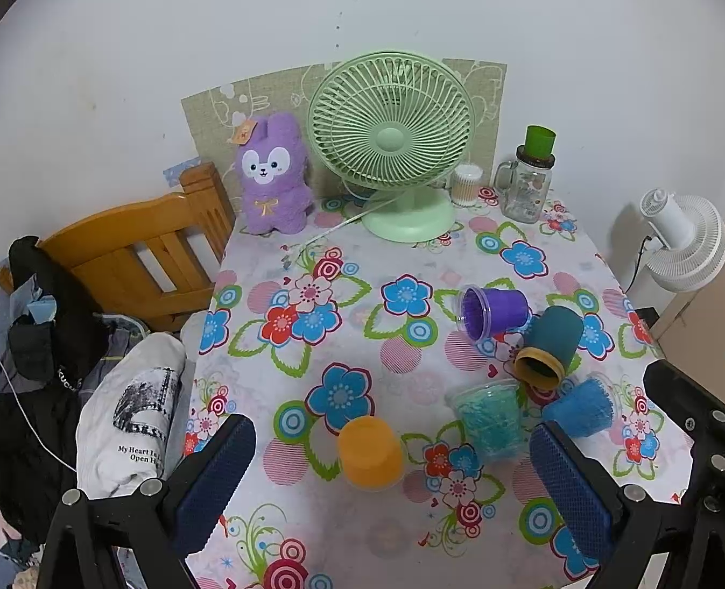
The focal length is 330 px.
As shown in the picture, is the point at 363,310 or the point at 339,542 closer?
the point at 339,542

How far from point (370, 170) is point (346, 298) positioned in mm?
191

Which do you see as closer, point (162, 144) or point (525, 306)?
point (525, 306)

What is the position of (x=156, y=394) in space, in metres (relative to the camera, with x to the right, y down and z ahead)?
(-0.404, 0.182, 0.529)

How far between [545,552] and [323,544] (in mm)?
249

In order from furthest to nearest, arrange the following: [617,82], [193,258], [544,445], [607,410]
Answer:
[193,258] → [617,82] → [607,410] → [544,445]

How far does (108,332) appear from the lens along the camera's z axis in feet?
2.547

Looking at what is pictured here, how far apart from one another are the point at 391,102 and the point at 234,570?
576 millimetres

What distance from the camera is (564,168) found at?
634 millimetres

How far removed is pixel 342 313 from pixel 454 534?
33.1cm

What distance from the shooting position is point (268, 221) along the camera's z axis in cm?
59.1

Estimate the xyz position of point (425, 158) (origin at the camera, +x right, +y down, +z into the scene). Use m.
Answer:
(0.079, -0.180, 0.404)

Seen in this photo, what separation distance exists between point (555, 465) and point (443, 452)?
29.2cm

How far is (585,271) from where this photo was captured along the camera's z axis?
0.492m

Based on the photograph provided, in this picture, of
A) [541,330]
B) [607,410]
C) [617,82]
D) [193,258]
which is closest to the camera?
[607,410]

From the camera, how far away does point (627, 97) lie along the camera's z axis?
0.467m

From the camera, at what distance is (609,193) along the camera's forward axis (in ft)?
2.223

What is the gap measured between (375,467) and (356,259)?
35.5cm

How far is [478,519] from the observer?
28.0 centimetres

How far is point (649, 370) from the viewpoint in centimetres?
10.2

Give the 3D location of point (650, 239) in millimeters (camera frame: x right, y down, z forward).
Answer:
(725, -163, 599)

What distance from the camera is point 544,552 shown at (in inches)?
9.36

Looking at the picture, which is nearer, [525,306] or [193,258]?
[525,306]
